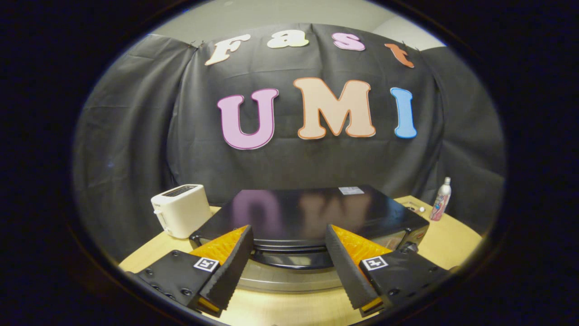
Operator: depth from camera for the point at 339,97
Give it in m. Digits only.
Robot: 0.556
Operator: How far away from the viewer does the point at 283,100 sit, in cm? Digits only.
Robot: 57.2
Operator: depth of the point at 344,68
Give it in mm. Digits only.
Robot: 523
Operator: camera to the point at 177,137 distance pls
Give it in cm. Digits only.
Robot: 61.7
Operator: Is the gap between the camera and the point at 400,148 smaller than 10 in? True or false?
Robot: false
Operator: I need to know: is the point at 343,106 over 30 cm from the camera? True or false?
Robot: true
